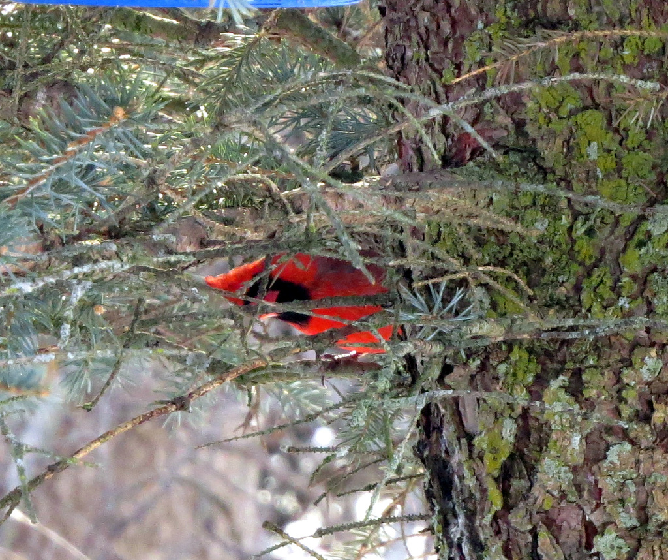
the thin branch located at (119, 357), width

0.3 centimeters

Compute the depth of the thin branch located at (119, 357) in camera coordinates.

58.2 centimeters

